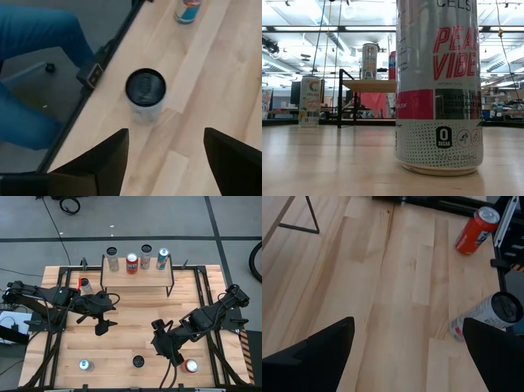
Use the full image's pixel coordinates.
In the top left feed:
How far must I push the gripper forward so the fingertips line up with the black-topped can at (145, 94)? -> 13.5 centimetres in the pointing direction.
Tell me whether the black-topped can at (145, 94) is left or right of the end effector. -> Going by the photo, left.
